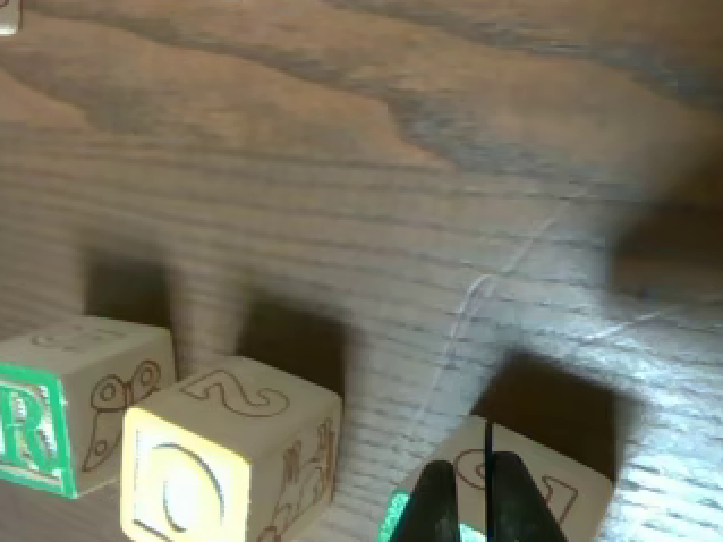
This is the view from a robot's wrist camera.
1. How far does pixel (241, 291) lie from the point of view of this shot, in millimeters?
That's 164 millimeters.
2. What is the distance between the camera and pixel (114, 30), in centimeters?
Somewhere near 16.6 centimeters.
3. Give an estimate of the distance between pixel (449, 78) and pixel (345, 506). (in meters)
approx 0.093 meters
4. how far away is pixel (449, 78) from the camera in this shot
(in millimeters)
I'd say 128 millimeters.
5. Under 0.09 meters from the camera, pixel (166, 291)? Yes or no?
No
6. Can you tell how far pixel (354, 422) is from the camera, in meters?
Roughly 0.155 meters.
